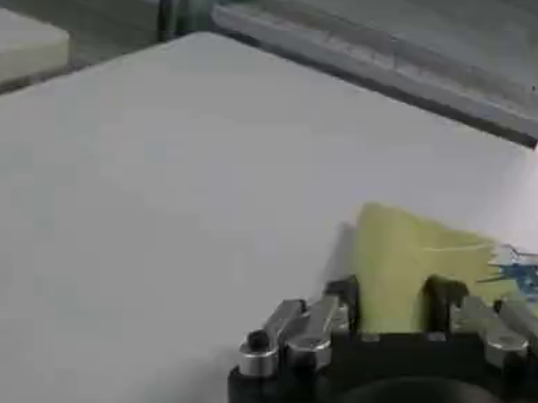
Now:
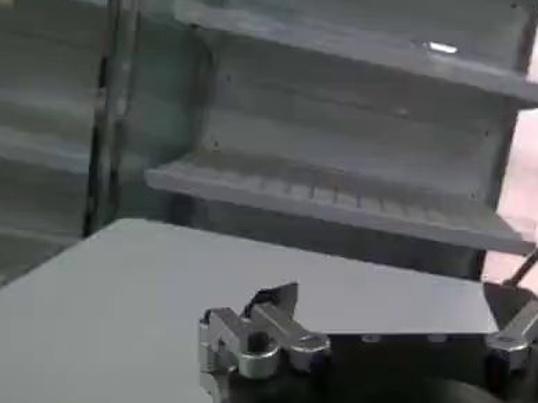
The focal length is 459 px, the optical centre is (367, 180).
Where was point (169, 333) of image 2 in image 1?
[252, 124]
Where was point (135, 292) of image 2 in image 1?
[219, 89]
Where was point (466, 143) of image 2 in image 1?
out of view
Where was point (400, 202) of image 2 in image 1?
[459, 80]
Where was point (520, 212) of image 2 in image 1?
out of view
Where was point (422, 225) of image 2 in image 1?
[479, 104]
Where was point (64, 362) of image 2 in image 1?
[165, 123]
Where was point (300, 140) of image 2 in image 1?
[366, 2]
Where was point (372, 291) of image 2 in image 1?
[434, 135]
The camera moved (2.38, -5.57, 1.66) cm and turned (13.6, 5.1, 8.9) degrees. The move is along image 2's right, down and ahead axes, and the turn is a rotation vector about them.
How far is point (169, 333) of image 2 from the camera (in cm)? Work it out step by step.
Same point in image 1: (252, 124)
Lens distortion: small
Corrected for the turn = (252, 124) rotated by (-13.6, -5.1, -8.9) degrees = (208, 255)
Disparity in y = 255 - 333 = -78 px
Pixels from centre = 255 - 180 = 75 px
Depth = (focal length * move down - pixels from centre * move ahead) / disparity = (459 * (-5.57) - 75 * 1.66) / (-78) = (-2556.63 - 124.5) / (-78) = -2681.13 / (-78) = 34.4 cm
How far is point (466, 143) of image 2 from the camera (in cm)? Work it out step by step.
Same point in image 1: out of view, so can't triangulate
Depth by eye: about 140.5 cm
